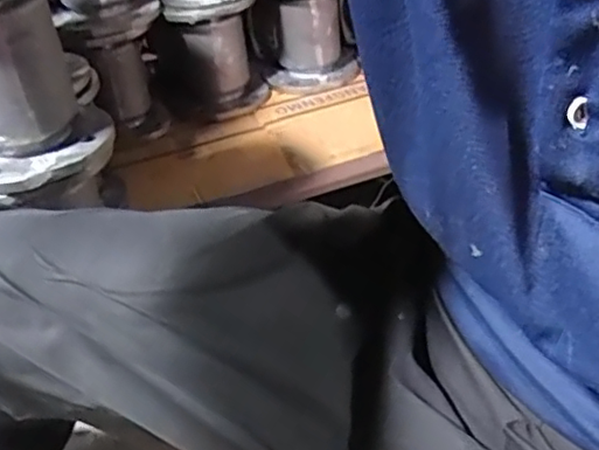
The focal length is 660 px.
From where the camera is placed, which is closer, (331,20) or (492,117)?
(492,117)

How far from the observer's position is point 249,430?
418 mm

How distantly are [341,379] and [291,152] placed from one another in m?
0.689

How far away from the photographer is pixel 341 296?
1.347 feet

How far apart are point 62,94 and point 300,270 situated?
0.400 meters

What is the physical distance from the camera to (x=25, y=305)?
388 millimetres

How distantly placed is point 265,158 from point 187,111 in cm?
21.4

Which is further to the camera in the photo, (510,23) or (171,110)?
(171,110)

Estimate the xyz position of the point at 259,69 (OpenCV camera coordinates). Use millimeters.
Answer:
(-78, -305, 1298)

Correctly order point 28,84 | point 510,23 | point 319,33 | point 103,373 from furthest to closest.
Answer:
point 319,33, point 28,84, point 103,373, point 510,23

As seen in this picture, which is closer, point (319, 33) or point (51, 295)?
point (51, 295)

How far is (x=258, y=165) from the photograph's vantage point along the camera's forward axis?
104.5cm

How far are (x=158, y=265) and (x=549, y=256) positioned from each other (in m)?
0.247

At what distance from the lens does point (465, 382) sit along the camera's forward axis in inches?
13.62

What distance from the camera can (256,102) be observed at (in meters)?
1.199

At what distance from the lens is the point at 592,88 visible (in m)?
0.200

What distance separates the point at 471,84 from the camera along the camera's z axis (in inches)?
8.39

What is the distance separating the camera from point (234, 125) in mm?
1153

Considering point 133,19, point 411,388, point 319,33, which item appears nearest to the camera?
point 411,388

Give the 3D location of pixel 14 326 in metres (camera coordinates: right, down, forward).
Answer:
(-0.167, 0.060, 0.385)

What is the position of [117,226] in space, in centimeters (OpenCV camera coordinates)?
(-11.9, 0.1, 43.1)

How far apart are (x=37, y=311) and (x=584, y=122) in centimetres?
31.2

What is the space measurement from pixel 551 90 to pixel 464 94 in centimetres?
2.6
